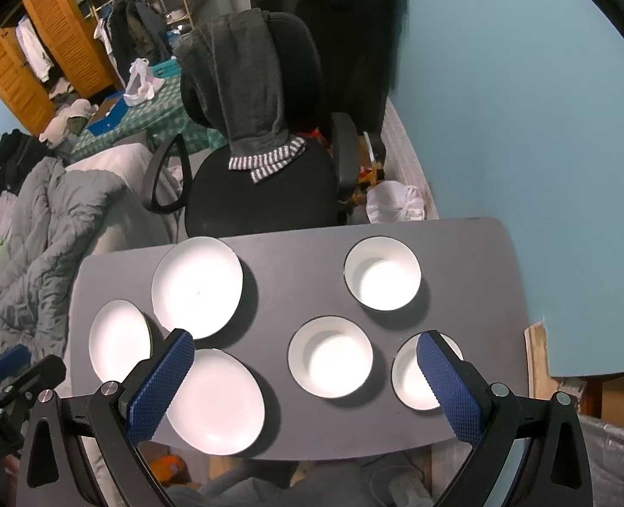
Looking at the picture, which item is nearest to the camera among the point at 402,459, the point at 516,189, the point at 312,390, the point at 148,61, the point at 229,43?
the point at 312,390

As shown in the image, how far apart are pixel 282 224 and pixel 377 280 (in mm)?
372

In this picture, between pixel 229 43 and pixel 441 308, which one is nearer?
pixel 441 308

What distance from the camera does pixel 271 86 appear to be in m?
0.66

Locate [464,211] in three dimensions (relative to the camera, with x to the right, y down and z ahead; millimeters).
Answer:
(386, -106, 589)

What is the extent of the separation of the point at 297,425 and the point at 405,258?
0.967 feet

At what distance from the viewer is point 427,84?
24.01 inches

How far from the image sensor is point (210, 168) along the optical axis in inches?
31.46

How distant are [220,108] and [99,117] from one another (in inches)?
46.25

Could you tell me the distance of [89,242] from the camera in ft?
2.44

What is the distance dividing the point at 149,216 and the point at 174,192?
9.71 inches

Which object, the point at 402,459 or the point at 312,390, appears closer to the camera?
the point at 312,390

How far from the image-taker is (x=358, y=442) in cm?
31.7

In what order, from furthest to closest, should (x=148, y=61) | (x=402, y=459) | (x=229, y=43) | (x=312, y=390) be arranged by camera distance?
(x=148, y=61) > (x=402, y=459) > (x=229, y=43) > (x=312, y=390)

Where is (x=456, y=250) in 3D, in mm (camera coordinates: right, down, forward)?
(251, -6, 417)

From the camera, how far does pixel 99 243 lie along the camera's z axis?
0.77 meters

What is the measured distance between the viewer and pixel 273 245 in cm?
44.4

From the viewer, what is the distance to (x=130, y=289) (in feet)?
1.42

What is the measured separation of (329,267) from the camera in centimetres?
42.4

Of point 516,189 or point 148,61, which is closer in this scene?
point 516,189

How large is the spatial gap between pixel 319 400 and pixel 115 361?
0.39m

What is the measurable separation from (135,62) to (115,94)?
255 mm

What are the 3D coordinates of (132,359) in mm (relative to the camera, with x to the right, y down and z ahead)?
(-325, 191, 375)
